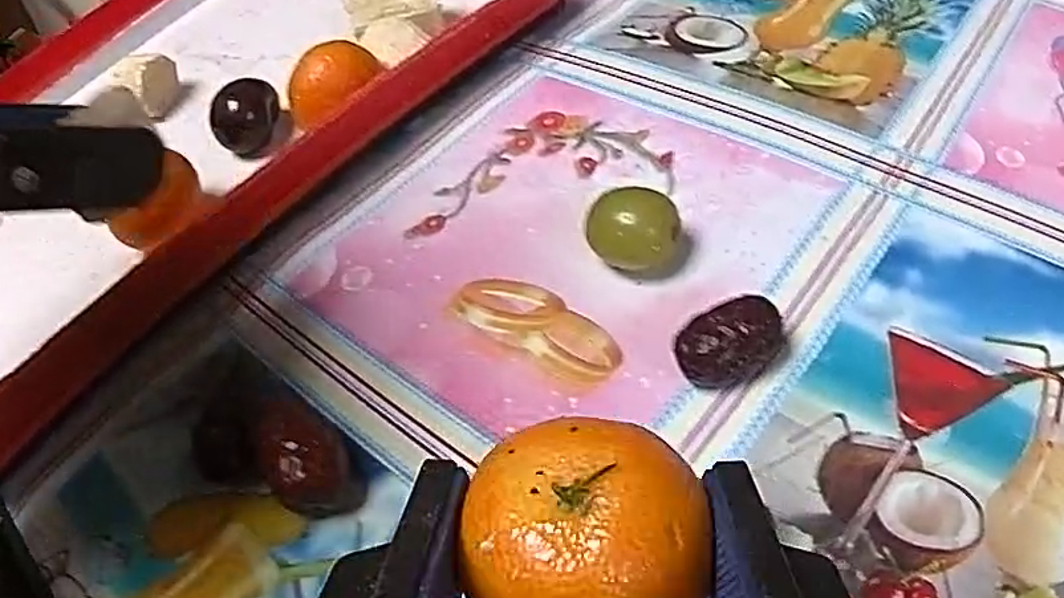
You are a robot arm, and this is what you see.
How distant is the small orange at (583, 520) from the green fruit at (634, 227)?
A) 0.127 m
B) 0.070 m
Answer:
A) 0.127 m
teleop here, will the green fruit at (634, 227) fit between the pads at 0.01 m open?
A) Yes
B) No
Answer:
B) No
Please compare the small orange at (583, 520) and the green fruit at (634, 227) and say which is nearer to the camera.
A) the green fruit
B) the small orange
Answer:
B) the small orange
